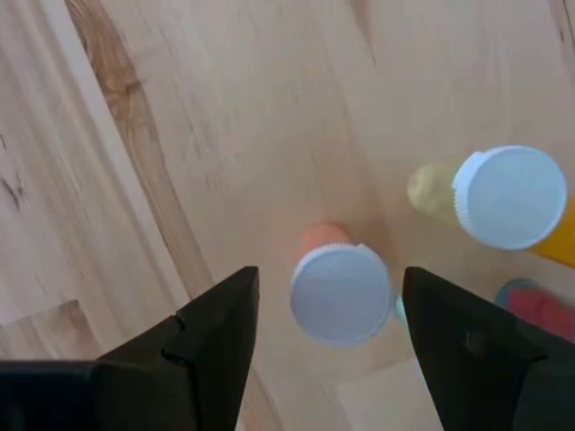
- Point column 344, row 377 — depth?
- 173 millimeters.
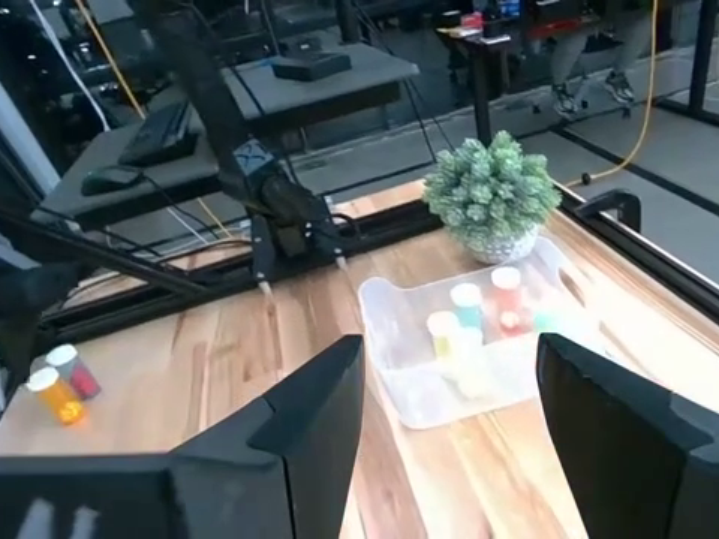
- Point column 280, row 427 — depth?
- 66 millimeters.
